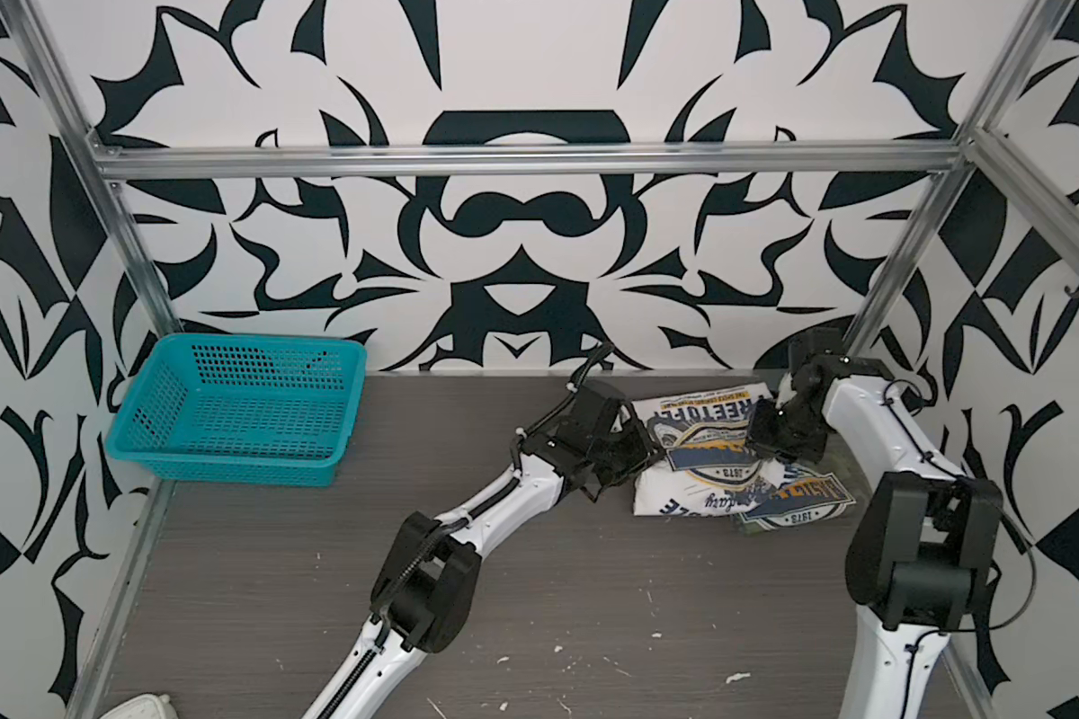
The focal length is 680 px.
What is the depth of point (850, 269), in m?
1.12
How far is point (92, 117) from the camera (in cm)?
91.9
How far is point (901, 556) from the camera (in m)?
0.58
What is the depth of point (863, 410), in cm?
69.0
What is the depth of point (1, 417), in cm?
79.8
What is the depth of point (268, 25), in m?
0.83
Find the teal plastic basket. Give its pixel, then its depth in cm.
(246, 409), 118.4 cm
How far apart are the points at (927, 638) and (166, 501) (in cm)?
104.4
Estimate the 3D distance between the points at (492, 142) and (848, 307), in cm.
67.8
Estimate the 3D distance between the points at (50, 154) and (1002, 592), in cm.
138.2
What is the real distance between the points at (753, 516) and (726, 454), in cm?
10.0
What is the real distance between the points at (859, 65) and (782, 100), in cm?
9.3
